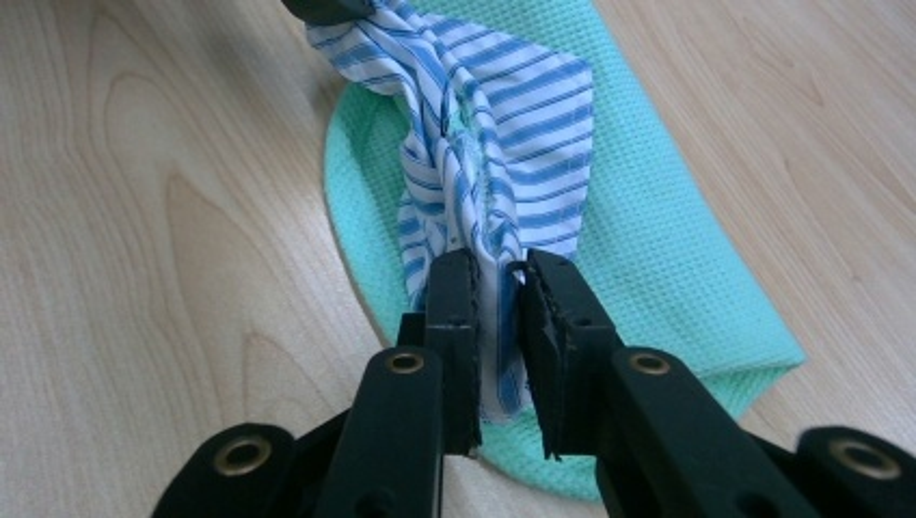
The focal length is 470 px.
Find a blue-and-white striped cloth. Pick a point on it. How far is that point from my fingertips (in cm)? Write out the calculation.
Where the fingertips would meet: at (494, 285), depth ≈ 11.2 cm
Blue-and-white striped cloth: at (530, 126), depth ≈ 15.1 cm
Ahead = object depth − fingertip depth = 15.1 − 11.2 = 3.9 cm
Right of the fingertips ≈ 1.5 cm
Down from the fingertips ≈ -4.9 cm
Straight-line distance = √(ahead² + right² + down²) = √(3.9² + 1.5² + (-4.9)²) = 6.4 cm
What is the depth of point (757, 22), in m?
0.247
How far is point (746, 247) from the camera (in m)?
0.183
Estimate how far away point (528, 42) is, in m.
0.155
